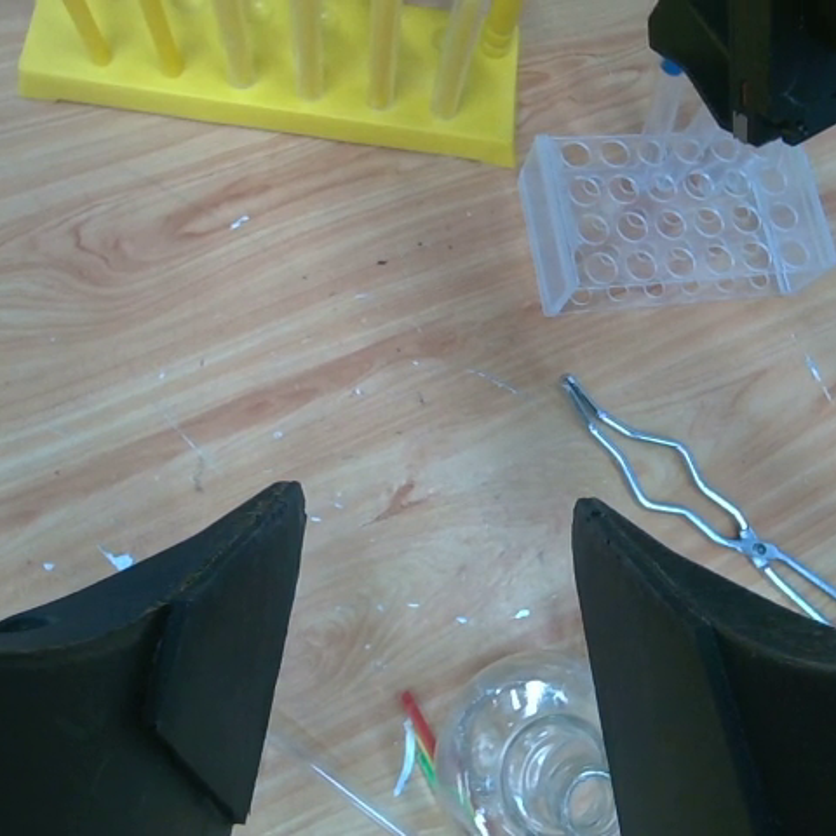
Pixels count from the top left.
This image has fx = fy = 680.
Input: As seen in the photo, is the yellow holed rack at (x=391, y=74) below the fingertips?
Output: No.
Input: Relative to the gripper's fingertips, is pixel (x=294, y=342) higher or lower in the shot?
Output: Higher.
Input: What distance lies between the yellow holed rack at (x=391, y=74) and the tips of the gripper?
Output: 23.6 cm.
